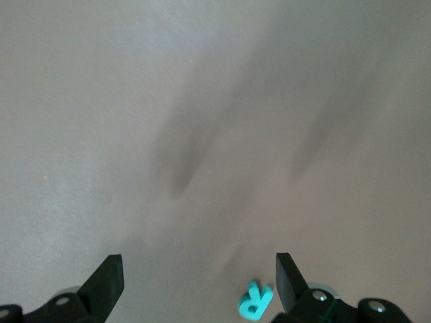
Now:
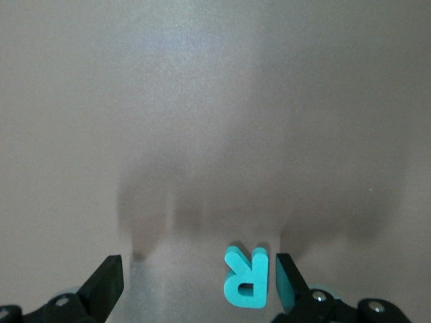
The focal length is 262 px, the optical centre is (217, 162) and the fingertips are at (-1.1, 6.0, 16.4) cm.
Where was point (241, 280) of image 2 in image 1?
[252, 304]
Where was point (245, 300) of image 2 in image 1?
[251, 315]
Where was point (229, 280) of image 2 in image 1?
[245, 302]
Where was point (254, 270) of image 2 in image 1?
[262, 300]
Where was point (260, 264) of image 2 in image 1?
[267, 298]
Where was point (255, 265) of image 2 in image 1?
[264, 298]
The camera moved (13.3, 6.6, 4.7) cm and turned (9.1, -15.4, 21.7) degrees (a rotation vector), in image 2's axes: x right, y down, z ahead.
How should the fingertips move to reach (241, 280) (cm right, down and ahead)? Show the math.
In image 1: (252, 304)
Lens distortion: small
With the camera's turn undone = (252, 304) rotated by (-9.1, 15.4, -21.7) degrees = (408, 339)
Shift in x = 408 - 241 = 167 px
Pixels from centre = 408 - 217 = 191 px
Depth = (focal length · move right - pixels from centre · move ahead) / shift = (262 · 13.3 - 191 · 4.7) / 167 = (3484.6 - 897.7) / 167 = 2586.9 / 167 = 15.5 cm
Right of the camera = (x - centre x) · depth / focal length = (241 - 217) · 15.5 / 262 = 1.4 cm
Down from the camera = (y - centre y) · depth / focal length = (280 - 162) · 15.5 / 262 = 7.0 cm
Offset = (right, down, depth) - fingertips = (1.4, 7.0, 15.5) - (-1.1, 6.0, 16.4) = (2.5, 1.0, -0.9) cm
If I closed now, would that point be between the fingertips? maybe
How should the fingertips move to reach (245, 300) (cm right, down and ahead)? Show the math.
In image 1: (251, 315)
Lens distortion: small
With the camera's turn undone = (251, 315) rotated by (-9.1, 15.4, -21.7) degrees = (414, 354)
Shift in x = 414 - 245 = 169 px
Pixels from centre = 414 - 217 = 197 px
Depth = (focal length · move right - pixels from centre · move ahead) / shift = (262 · 13.3 - 197 · 4.7) / 169 = (3484.6 - 925.9) / 169 = 2558.7 / 169 = 15.1 cm
Right of the camera = (x - centre x) · depth / focal length = (245 - 217) · 15.1 / 262 = 1.6 cm
Down from the camera = (y - centre y) · depth / focal length = (300 - 162) · 15.1 / 262 = 8.0 cm
Offset = (right, down, depth) - fingertips = (1.6, 8.0, 15.1) - (-1.1, 6.0, 16.4) = (2.7, 2.0, -1.3) cm
If I closed now, would that point be between the fingertips? no
